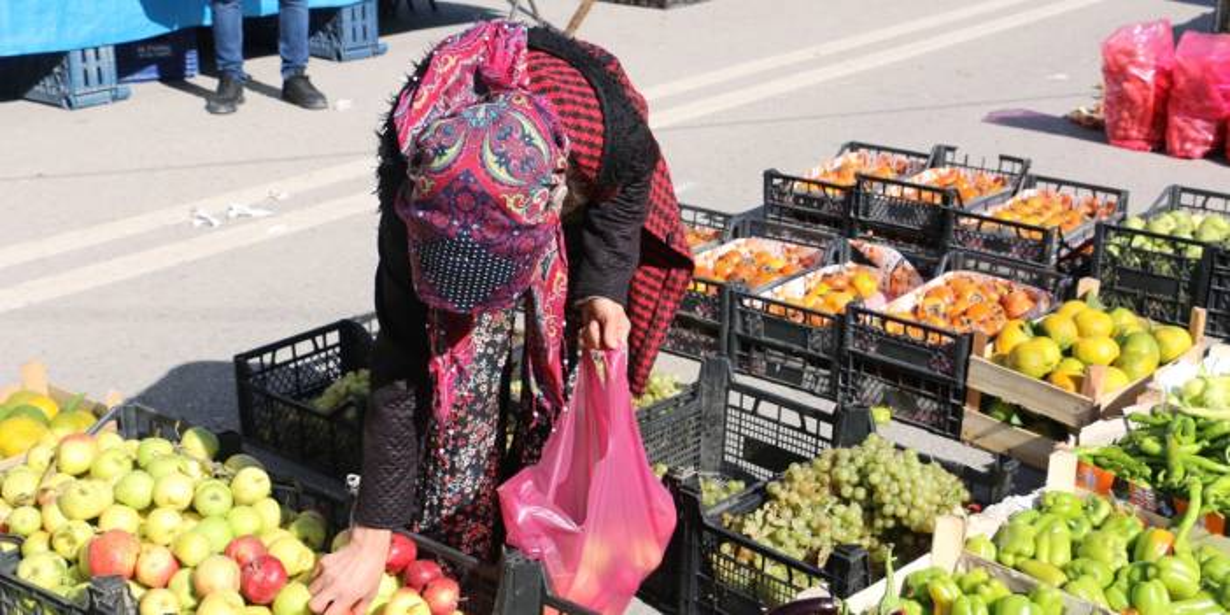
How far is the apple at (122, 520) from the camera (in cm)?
377.3
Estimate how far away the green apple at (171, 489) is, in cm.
383.4
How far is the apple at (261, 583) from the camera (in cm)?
347.9
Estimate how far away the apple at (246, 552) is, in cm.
358.4
